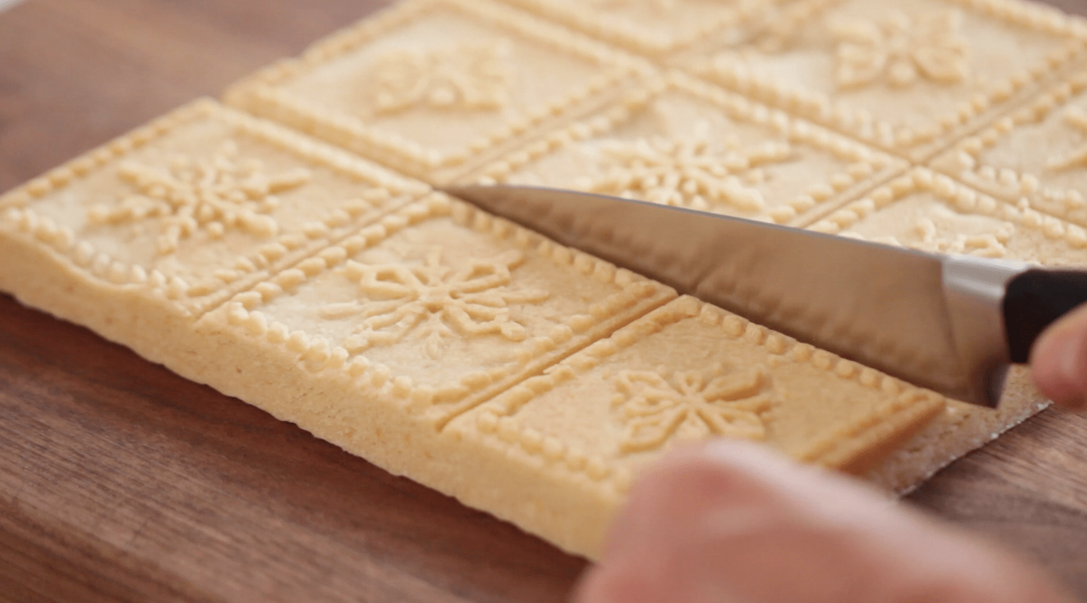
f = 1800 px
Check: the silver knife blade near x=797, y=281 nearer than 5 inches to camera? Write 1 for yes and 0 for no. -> 0
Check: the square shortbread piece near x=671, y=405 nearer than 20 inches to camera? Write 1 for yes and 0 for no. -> 1
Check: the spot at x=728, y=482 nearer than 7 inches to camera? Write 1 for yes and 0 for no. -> 0
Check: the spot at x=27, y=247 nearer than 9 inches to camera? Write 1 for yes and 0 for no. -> 0
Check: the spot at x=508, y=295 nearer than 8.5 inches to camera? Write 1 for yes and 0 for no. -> 0
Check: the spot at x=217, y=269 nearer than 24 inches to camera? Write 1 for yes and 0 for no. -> 1
